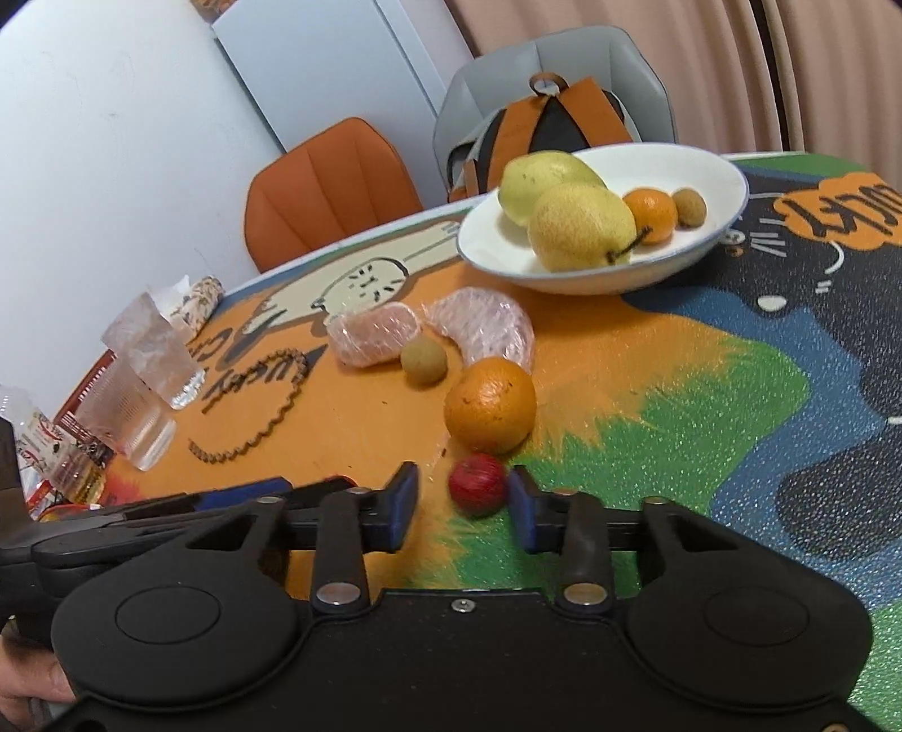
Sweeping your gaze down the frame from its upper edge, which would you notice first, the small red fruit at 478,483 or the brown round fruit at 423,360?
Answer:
the brown round fruit
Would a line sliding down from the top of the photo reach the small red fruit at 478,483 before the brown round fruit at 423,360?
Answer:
no
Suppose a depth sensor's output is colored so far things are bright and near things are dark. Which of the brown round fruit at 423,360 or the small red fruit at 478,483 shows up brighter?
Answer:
the brown round fruit
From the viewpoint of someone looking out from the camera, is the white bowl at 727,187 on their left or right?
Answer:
right
